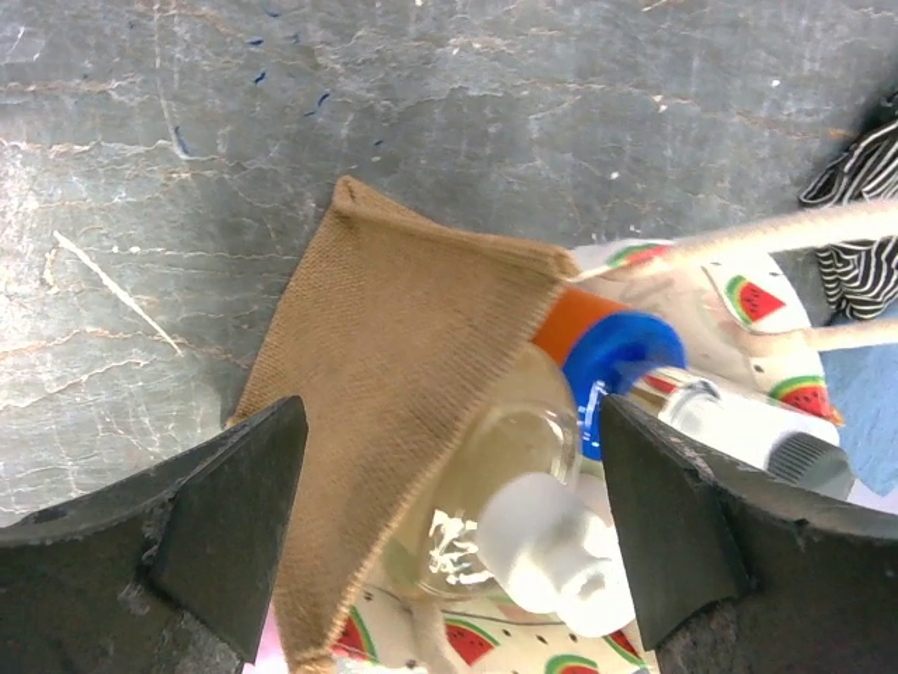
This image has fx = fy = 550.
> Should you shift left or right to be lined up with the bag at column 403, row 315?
left
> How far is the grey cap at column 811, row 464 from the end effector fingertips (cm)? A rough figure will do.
13
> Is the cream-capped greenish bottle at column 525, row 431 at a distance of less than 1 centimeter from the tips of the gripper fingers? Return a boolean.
false
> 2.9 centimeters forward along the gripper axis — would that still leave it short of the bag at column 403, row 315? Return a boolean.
true
